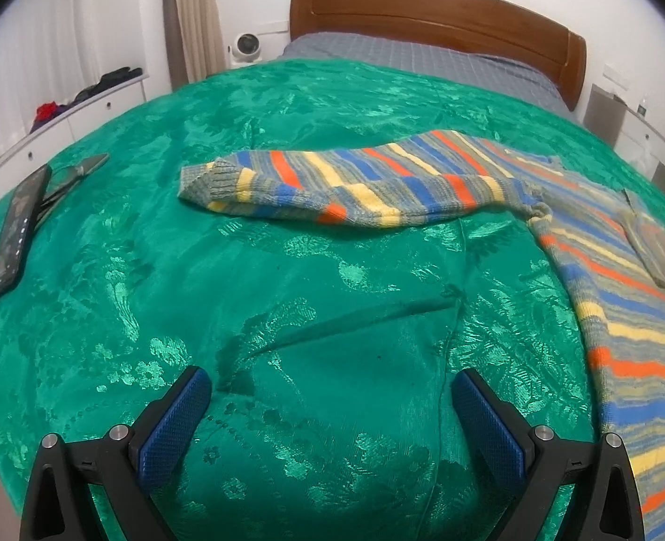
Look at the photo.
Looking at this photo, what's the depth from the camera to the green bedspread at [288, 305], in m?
About 0.115 meters

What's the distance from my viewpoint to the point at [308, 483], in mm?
About 68 millimeters

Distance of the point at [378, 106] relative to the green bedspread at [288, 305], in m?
About 0.343 meters

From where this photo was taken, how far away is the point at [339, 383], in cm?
About 9.3 centimeters

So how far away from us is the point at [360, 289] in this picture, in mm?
About 121 millimeters

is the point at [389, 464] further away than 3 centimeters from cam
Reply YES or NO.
YES

